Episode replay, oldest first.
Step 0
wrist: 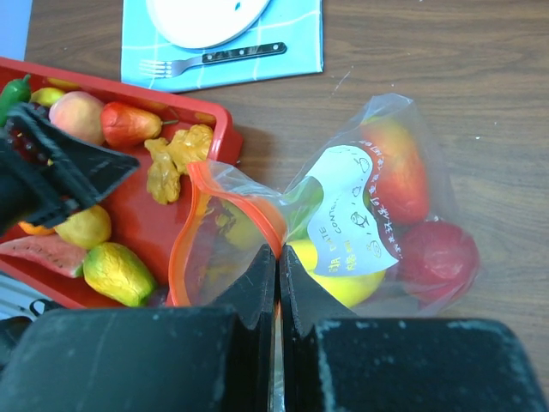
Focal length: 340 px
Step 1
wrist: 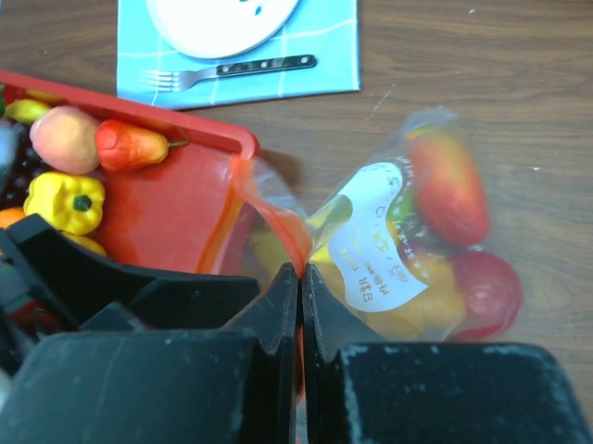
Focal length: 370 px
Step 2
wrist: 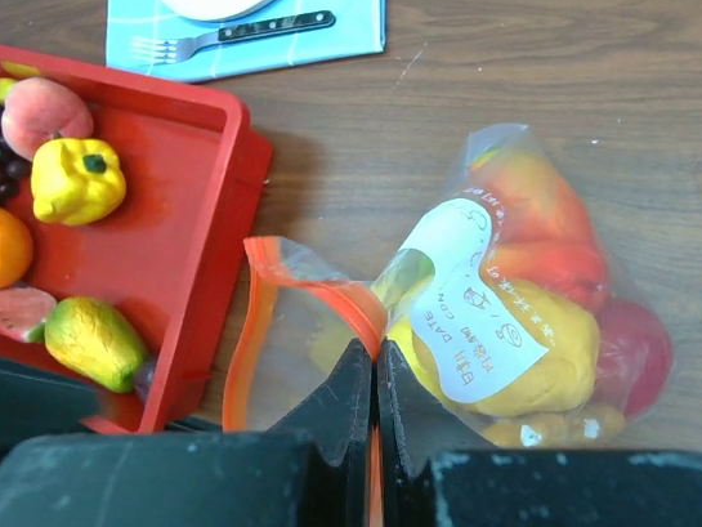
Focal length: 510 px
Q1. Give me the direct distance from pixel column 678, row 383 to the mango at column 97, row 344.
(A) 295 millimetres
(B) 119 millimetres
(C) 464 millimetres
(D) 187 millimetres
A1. C

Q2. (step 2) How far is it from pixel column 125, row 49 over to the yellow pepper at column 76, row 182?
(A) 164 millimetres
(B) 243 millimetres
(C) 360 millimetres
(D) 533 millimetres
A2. A

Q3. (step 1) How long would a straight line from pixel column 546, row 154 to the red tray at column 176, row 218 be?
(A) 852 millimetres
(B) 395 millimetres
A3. B

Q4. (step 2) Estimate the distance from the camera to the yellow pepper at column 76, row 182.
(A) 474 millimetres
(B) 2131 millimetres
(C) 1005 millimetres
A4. A

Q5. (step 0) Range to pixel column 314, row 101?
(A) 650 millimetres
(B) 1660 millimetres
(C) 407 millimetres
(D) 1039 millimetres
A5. C

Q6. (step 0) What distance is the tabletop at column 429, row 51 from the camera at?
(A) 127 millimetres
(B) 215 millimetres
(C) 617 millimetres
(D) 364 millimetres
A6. D

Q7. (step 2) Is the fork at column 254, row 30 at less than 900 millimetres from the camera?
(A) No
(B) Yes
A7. B

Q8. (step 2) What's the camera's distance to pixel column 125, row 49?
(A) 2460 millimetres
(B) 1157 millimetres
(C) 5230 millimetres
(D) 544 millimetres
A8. D

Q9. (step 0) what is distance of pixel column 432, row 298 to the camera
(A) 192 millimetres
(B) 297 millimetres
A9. B

